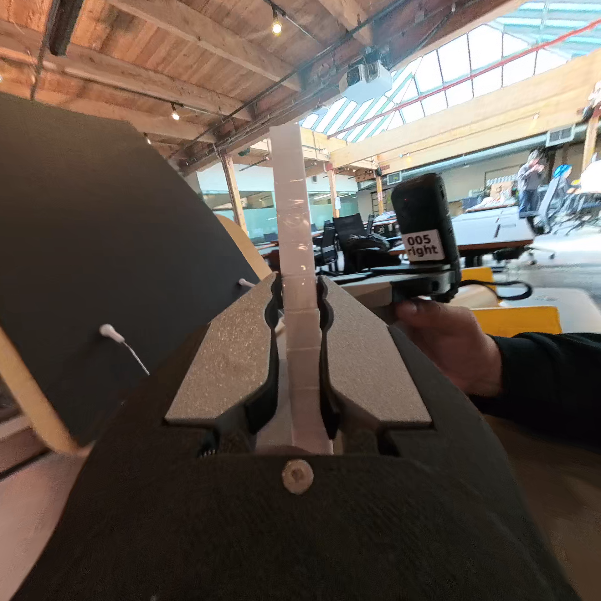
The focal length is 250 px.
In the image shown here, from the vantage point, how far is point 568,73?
4.395 metres

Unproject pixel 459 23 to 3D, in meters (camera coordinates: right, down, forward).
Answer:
(1.866, -3.255, 2.961)

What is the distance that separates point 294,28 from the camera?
3274 mm

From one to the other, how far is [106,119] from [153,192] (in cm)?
17.1

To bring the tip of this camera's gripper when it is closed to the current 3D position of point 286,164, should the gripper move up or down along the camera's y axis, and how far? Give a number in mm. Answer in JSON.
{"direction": "up", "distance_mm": 65}

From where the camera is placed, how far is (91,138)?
363 millimetres

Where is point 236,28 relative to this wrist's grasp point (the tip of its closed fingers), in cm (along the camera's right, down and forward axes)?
(-78.3, -333.8, 295.0)

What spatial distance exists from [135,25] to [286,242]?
4453mm

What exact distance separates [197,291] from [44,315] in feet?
0.468

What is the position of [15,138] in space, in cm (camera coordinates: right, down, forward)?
(-32.5, -18.4, 28.7)

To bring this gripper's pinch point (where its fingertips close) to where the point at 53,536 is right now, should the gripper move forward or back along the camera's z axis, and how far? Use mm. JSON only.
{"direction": "back", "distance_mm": 107}

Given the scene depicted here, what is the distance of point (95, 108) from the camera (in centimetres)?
404.0

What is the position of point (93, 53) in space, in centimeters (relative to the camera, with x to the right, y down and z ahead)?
(-251.3, -299.1, 305.6)

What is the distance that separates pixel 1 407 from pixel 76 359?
743 millimetres

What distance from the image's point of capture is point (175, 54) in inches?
131.48

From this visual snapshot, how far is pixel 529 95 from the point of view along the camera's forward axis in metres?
4.744

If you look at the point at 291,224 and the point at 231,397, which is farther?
the point at 291,224

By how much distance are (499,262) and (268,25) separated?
4.317m

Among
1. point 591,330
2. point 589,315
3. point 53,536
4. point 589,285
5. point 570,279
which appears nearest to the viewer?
point 53,536

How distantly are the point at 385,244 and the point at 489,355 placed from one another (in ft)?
6.683

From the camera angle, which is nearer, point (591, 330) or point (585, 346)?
point (585, 346)

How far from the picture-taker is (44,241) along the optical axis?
0.242 metres

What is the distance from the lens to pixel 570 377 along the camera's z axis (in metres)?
0.220

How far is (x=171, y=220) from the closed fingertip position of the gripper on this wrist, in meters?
0.298

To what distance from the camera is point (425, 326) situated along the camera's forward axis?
0.205m

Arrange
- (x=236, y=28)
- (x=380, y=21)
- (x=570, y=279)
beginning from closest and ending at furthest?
(x=570, y=279) → (x=236, y=28) → (x=380, y=21)
